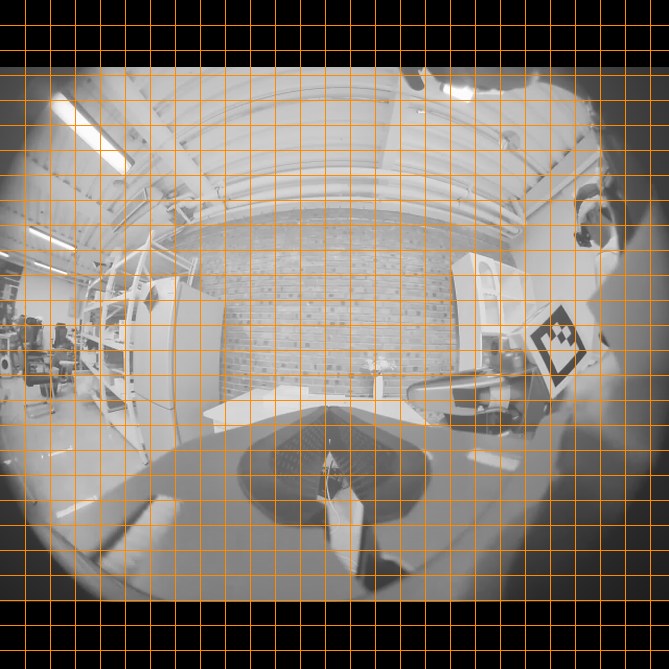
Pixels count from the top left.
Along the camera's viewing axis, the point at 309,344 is 1.29 metres out.
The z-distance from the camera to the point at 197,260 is 1.34 metres.
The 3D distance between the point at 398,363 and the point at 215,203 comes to 2.45 metres.
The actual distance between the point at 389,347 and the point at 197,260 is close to 2.18 metres.
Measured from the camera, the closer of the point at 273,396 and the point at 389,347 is the point at 273,396.
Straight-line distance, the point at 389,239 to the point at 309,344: 1.25 metres.
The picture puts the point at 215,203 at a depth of 1.17 metres.
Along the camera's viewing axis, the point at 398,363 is 1.25 metres out.
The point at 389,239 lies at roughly 1.37 metres from the camera.
